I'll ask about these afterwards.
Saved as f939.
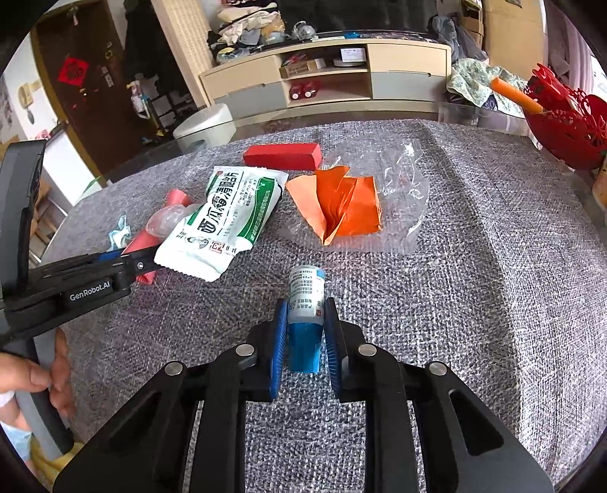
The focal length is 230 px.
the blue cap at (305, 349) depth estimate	11 centimetres
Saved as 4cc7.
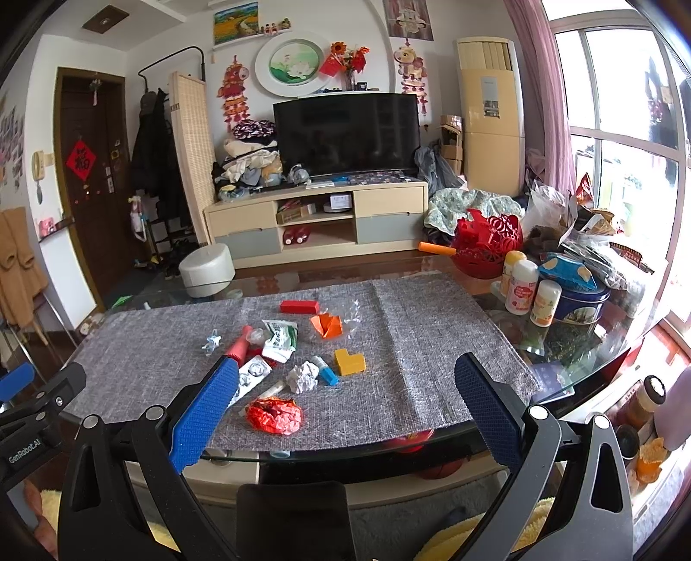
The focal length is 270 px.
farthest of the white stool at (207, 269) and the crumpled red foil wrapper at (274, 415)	the white stool
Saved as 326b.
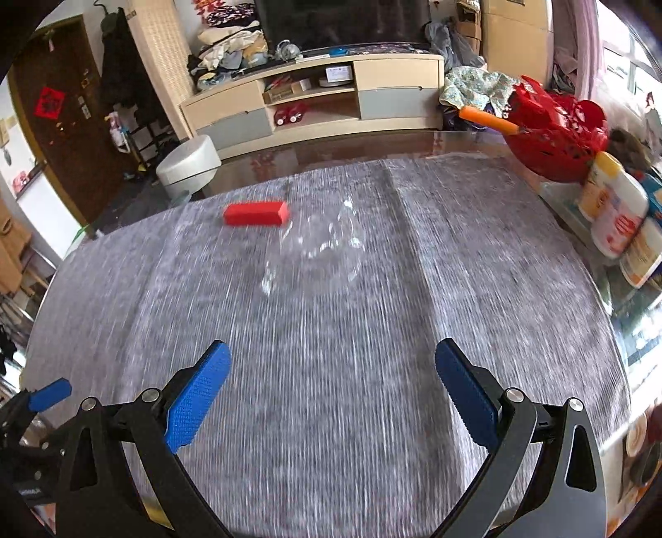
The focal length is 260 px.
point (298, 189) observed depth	31 centimetres
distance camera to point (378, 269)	22 centimetres
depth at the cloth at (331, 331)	19 centimetres
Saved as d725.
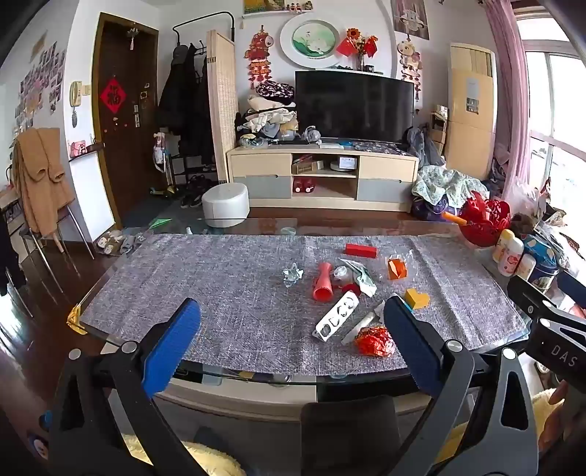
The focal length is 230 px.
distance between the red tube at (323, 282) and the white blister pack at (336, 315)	8 centimetres
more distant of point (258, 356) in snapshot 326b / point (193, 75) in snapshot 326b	point (193, 75) in snapshot 326b
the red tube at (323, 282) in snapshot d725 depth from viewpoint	41 centimetres
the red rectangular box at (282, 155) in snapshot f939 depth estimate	21 centimetres
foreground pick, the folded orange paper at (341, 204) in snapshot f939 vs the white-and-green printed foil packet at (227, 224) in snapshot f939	the folded orange paper
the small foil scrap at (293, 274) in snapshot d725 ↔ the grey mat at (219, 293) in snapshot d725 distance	16 centimetres
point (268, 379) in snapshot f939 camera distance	7 centimetres
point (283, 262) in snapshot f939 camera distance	15 centimetres
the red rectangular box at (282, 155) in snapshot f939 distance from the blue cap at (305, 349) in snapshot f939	17 centimetres
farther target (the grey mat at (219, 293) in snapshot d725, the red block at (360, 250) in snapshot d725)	the red block
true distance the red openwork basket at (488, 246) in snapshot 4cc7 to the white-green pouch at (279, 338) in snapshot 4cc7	48 centimetres
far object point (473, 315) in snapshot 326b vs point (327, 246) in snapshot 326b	point (327, 246) in snapshot 326b
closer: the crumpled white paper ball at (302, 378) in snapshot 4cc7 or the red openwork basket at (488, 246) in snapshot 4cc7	the crumpled white paper ball
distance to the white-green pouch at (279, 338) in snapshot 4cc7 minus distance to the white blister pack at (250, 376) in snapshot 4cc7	6 centimetres
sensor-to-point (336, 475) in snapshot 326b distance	13 centimetres
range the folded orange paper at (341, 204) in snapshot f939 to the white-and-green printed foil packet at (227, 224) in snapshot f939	8 centimetres
